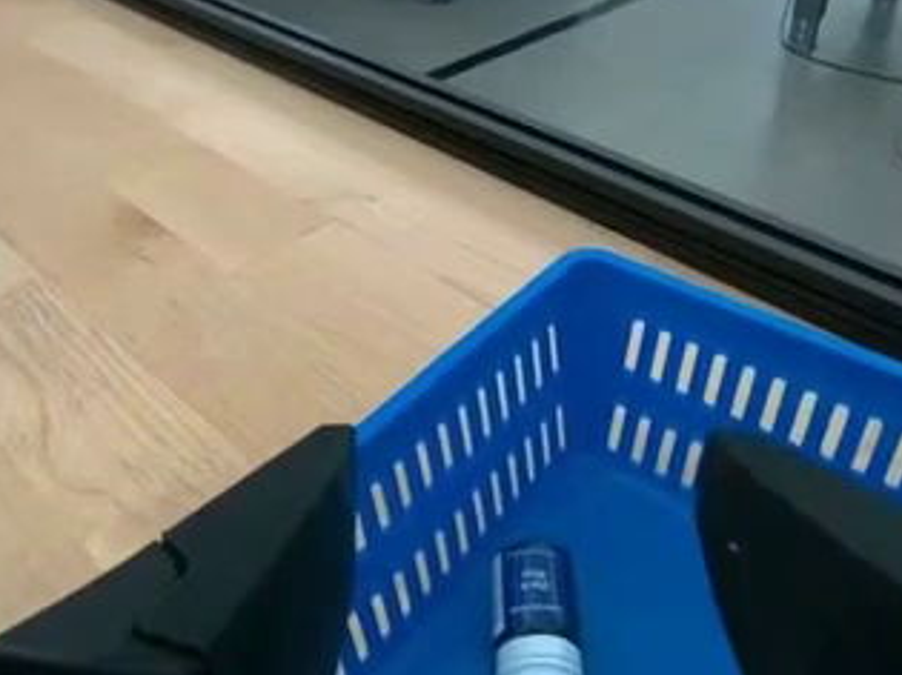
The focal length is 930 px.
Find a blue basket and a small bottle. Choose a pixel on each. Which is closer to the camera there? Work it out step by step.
Blue basket: at (534, 441), depth ≈ 23.1 cm
Small bottle: at (534, 587), depth ≈ 19.4 cm
Depths: 19.4 < 23.1
Answer: small bottle
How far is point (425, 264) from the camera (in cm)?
32.5
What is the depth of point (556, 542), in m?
0.225
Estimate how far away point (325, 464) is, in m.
0.093
